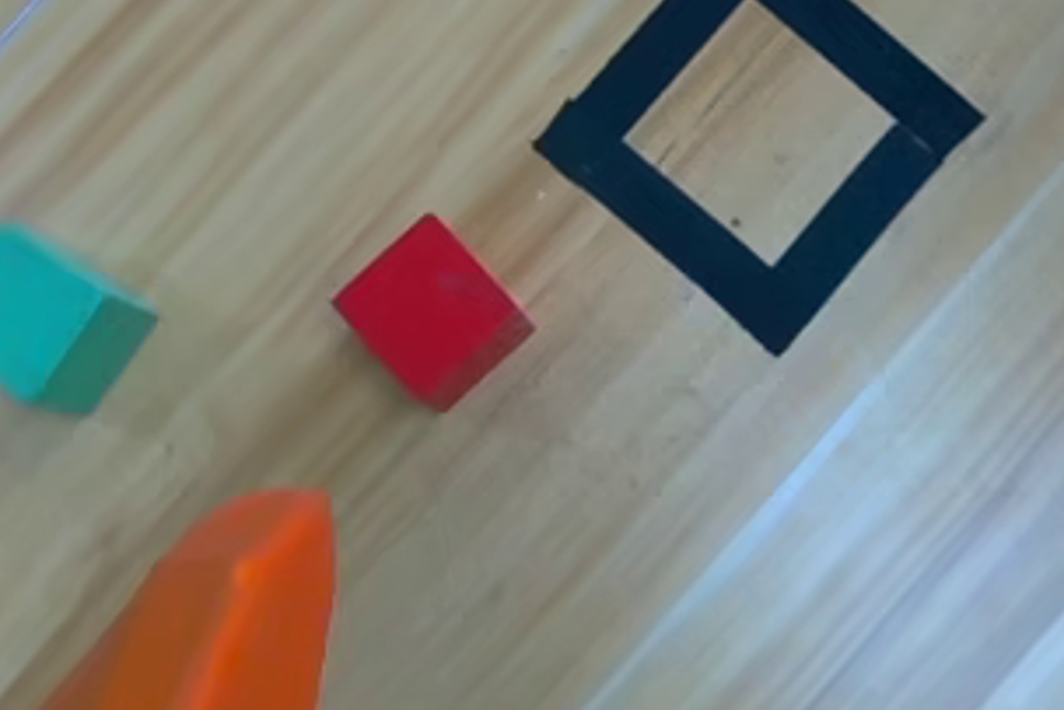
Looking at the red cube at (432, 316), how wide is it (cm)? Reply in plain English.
A grasp on the red cube at (432, 316) requires a jaw opening of about 4.5 centimetres.
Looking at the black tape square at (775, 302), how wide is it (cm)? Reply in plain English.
A grasp on the black tape square at (775, 302) requires a jaw opening of about 10.2 centimetres.
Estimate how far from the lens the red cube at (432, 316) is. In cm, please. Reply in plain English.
The red cube at (432, 316) sits 39.4 centimetres from the camera.
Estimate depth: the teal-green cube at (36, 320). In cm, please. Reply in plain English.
From the viewpoint of this photo, the teal-green cube at (36, 320) is 39.6 centimetres away.
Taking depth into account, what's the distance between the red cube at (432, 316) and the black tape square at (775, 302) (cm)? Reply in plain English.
The red cube at (432, 316) and the black tape square at (775, 302) are 10.9 centimetres apart.
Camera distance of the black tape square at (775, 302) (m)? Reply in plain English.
The z-distance from the camera to the black tape square at (775, 302) is 0.433 metres.
